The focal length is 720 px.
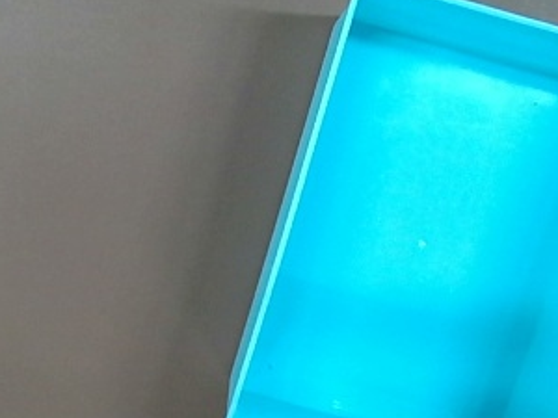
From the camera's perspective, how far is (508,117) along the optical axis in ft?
1.85

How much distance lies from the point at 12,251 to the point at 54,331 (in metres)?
0.07

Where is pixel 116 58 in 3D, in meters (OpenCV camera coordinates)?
(-0.121, -0.112, 0.527)

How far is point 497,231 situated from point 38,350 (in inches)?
14.50

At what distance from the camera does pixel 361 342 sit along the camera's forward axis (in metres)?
0.58

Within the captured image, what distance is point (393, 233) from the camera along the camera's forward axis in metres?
0.57

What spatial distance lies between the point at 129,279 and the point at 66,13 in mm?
206

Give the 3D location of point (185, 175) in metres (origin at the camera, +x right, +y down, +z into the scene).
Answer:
(-0.072, -0.025, 0.545)

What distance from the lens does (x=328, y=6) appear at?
540mm

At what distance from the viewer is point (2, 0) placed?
0.51 meters

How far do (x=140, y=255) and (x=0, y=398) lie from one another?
165 millimetres

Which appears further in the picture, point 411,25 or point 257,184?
point 257,184

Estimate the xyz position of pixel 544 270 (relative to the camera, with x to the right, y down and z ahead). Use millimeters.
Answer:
(201, 48, 583)

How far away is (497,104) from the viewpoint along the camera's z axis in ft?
1.85

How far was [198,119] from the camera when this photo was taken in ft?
1.77

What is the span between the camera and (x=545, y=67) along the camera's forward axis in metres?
0.55

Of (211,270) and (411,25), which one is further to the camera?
(211,270)

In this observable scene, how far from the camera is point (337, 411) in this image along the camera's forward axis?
22.88 inches

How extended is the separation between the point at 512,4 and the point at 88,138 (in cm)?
32.7

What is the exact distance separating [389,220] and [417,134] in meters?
0.07
